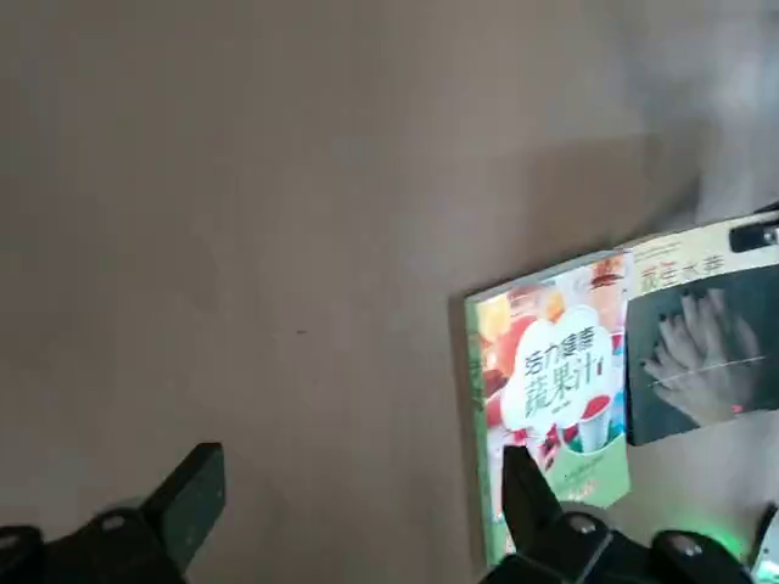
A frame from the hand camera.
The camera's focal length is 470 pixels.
[request] The gripper must shift which way to line up with the colourful book seen at x=548, y=329, left or right?
[reply] right
[request] remaining end effector advance to the colourful book seen at x=548, y=329?
[reply] 21.1 cm
